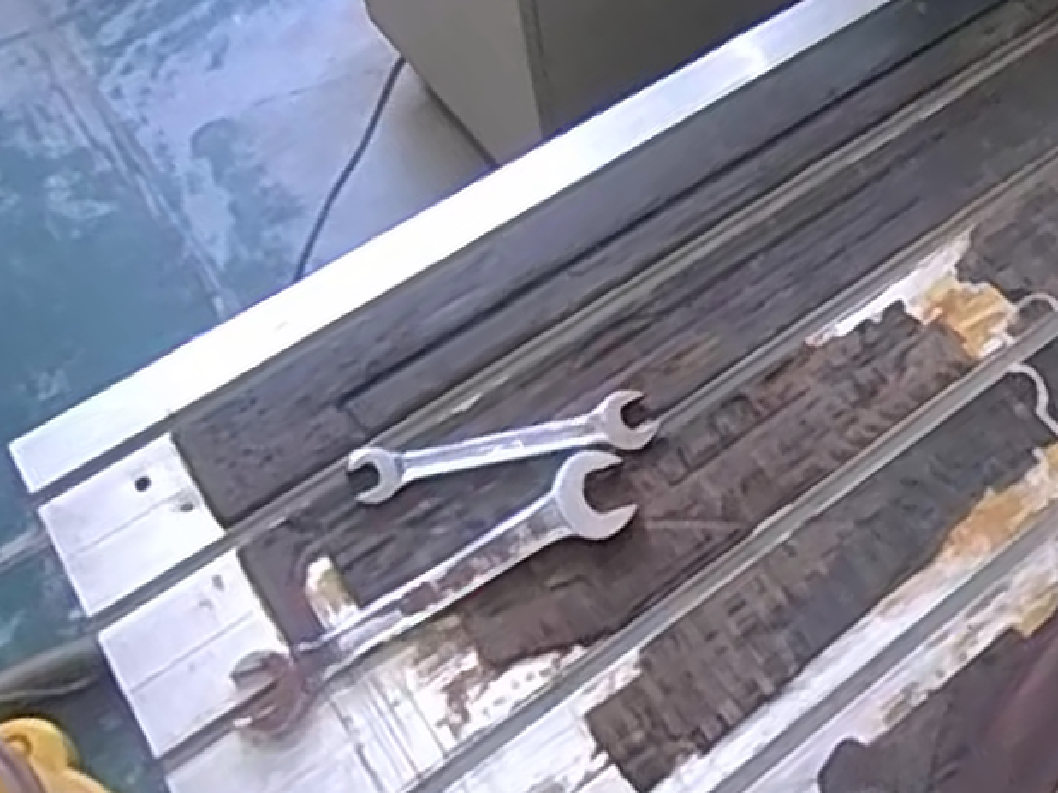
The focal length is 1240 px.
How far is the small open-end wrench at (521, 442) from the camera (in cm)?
79.8
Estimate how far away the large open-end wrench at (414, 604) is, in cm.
74.3
